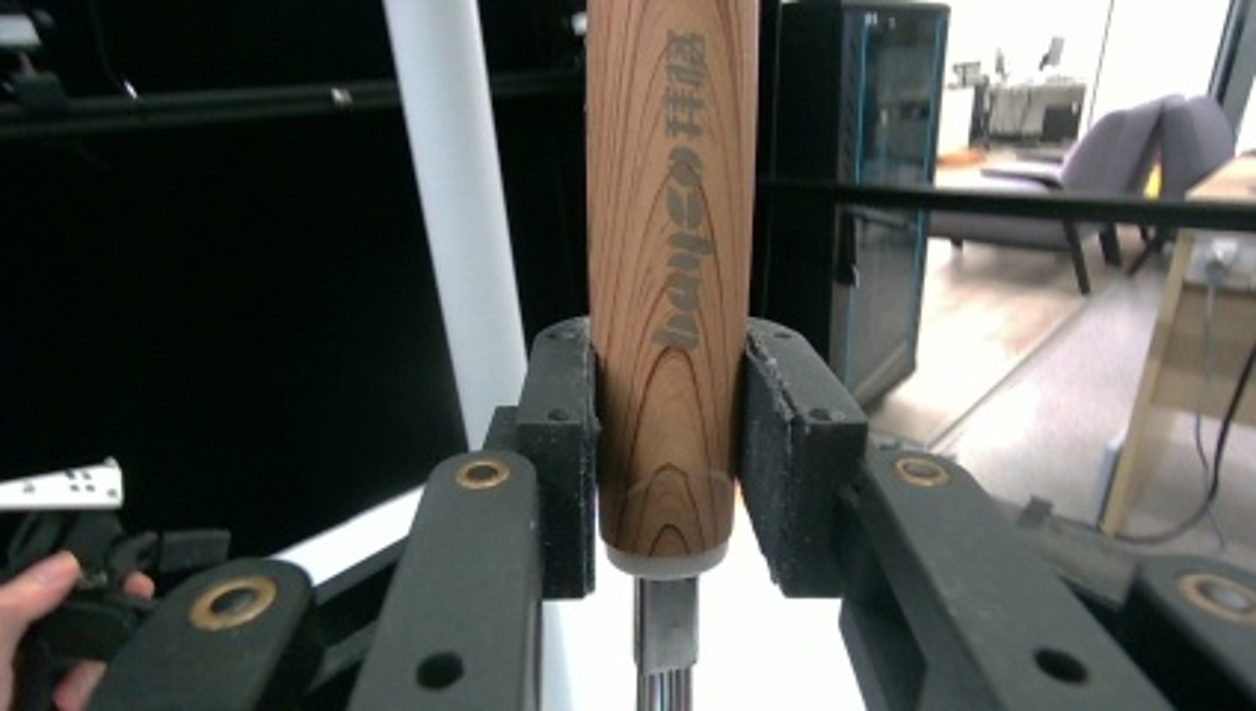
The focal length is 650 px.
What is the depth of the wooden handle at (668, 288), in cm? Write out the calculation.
True size ≈ 2.3 cm
Edge pixels: (590, 288), (747, 288)
Size in pixels = 747 − 590 = 157 px
Depth = focal length × true size / size in pixels = 650 × 2.3 / 157 = 9.5 cm
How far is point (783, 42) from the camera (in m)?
1.375
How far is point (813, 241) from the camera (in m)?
1.513
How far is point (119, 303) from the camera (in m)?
0.912
